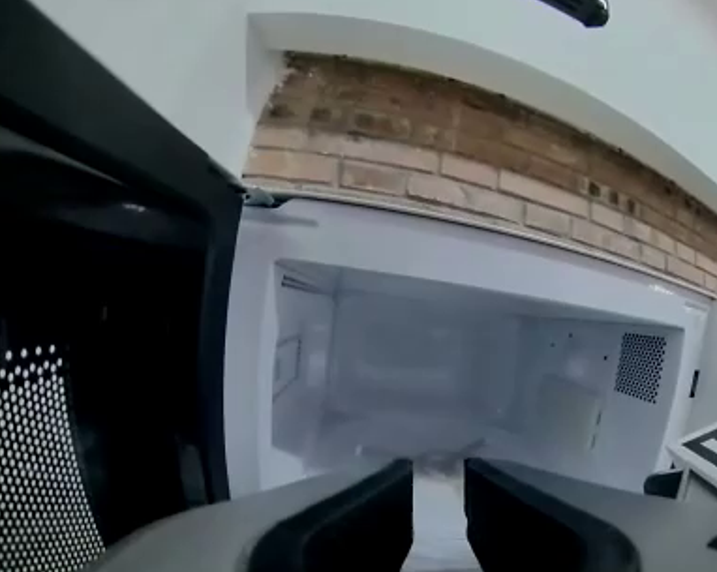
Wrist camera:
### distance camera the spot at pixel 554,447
roughly 240 mm

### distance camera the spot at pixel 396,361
roughly 399 mm

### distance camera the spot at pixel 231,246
roughly 120 mm

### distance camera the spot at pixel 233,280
roughly 132 mm

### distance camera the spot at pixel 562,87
roughly 385 mm

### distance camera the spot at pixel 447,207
roughly 505 mm

